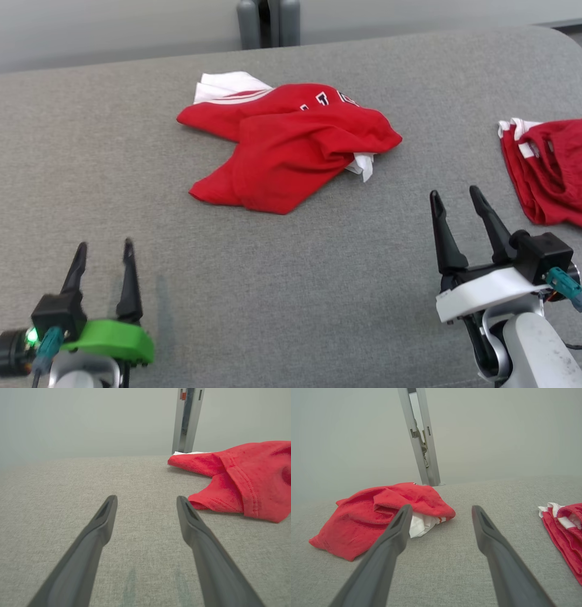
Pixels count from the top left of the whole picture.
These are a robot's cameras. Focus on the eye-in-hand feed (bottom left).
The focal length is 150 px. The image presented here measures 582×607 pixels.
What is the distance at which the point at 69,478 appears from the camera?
0.29 metres

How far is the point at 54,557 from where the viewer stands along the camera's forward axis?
6.58 inches

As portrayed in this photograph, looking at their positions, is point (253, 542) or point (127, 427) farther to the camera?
point (127, 427)

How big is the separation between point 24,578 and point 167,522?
17.5cm

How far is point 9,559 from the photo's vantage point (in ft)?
0.54

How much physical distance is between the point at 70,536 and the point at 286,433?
1.00 metres

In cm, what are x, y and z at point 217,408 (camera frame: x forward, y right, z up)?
(59.4, 29.6, 36.7)

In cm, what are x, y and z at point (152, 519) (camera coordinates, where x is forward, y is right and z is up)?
(20.8, 1.0, -3.0)

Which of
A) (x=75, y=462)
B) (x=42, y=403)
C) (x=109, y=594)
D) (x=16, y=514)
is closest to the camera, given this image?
(x=109, y=594)

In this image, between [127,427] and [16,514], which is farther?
[127,427]

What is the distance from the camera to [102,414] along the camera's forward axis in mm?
574

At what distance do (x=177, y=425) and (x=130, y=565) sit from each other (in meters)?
0.63

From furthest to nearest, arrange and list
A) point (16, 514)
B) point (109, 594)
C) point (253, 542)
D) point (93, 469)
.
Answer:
point (93, 469) → point (16, 514) → point (253, 542) → point (109, 594)

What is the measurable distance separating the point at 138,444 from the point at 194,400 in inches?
11.21

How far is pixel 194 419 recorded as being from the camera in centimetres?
61.4

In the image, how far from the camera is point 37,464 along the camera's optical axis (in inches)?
14.39

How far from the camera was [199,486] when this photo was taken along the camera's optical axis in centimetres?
26.6

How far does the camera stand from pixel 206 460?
281 millimetres

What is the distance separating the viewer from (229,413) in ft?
2.01

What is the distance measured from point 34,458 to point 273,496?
841 mm

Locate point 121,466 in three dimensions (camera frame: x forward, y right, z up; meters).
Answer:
(0.336, -0.054, 0.072)

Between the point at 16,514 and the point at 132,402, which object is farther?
the point at 132,402

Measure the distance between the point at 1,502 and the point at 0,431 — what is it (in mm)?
563
